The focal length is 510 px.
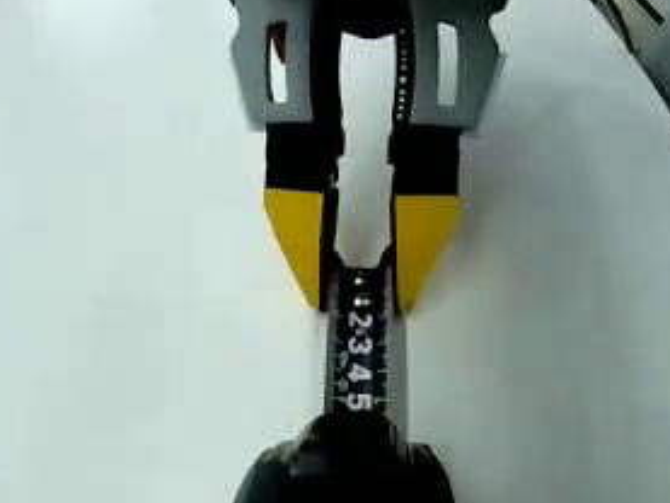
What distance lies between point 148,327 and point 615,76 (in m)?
0.314

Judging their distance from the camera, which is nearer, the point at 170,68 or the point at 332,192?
the point at 332,192

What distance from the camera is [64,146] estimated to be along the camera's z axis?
28.9cm

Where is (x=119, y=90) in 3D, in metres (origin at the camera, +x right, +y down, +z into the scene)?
(-0.145, -0.115, 0.319)

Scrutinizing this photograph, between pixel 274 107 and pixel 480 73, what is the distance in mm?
66

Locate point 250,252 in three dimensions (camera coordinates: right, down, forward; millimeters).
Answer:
(-36, 0, 220)

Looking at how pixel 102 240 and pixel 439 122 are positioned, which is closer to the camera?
pixel 439 122

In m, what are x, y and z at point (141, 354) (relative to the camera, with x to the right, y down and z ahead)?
(-0.078, 0.039, 0.194)

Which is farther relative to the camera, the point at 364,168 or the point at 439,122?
the point at 364,168

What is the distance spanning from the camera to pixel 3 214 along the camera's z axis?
25.9cm

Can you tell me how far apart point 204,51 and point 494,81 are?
0.246 meters

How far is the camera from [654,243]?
0.679ft

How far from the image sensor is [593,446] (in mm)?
156

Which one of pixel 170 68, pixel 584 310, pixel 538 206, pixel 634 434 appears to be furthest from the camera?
pixel 170 68

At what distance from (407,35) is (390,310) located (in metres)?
0.098

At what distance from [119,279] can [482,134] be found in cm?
19.2

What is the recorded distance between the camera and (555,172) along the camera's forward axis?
23.6 centimetres

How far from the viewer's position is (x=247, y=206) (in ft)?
0.776

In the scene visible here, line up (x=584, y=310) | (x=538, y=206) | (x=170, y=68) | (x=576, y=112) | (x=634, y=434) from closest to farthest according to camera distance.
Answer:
(x=634, y=434) → (x=584, y=310) → (x=538, y=206) → (x=576, y=112) → (x=170, y=68)

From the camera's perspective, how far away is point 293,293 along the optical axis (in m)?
0.205

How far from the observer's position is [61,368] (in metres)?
0.192

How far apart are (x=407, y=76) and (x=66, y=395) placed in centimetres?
17.7

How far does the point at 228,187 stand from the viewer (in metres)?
0.246
